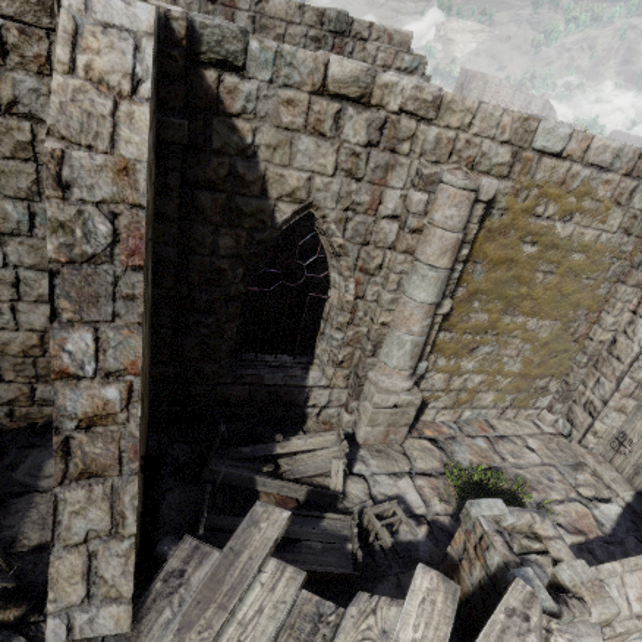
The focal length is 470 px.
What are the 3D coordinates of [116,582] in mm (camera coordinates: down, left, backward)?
(2526, 1966, -4324)

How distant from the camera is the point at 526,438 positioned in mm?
10388

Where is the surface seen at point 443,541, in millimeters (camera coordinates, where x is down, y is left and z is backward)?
(3592, -1992, -7240)

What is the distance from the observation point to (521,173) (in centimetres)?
779

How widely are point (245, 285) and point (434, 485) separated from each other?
4.94m

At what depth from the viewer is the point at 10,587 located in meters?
4.84

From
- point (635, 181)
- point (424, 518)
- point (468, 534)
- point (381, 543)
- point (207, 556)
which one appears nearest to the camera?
point (207, 556)

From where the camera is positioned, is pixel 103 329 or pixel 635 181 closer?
pixel 103 329

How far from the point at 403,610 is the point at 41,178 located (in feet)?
21.2

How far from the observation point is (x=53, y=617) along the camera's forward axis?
4.09 m

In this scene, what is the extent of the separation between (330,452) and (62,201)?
572 cm

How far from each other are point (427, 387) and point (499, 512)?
4.53 metres

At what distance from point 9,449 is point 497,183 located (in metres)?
8.54

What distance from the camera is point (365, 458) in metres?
8.62

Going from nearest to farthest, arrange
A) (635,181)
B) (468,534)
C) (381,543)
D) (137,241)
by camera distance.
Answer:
(137,241) → (468,534) → (381,543) → (635,181)

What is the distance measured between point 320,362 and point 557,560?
16.5ft

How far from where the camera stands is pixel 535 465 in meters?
9.58

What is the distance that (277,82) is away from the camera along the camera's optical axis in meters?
6.28

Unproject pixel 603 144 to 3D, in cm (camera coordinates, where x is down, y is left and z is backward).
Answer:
(-284, -461, -788)

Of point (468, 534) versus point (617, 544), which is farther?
point (617, 544)

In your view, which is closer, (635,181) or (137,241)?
(137,241)

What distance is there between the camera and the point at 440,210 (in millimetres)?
7275

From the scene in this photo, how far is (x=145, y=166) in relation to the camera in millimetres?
4079
